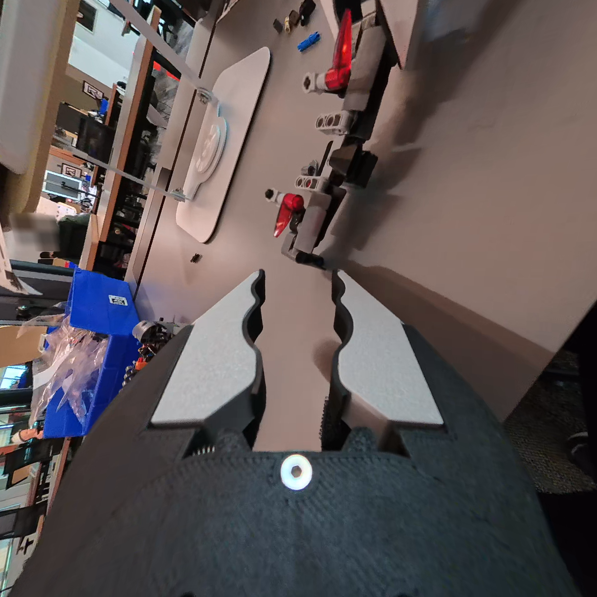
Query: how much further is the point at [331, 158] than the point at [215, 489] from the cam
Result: Around 0.081 m.
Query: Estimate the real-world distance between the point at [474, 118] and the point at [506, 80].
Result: Around 0.016 m.
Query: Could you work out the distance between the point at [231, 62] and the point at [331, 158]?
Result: Around 0.358 m.
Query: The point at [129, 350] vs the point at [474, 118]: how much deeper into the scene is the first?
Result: Around 0.314 m.
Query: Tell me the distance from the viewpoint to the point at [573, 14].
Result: Around 0.096 m.
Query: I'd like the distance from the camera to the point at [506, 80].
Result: Around 0.109 m.
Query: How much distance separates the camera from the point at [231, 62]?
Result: Around 0.350 m.
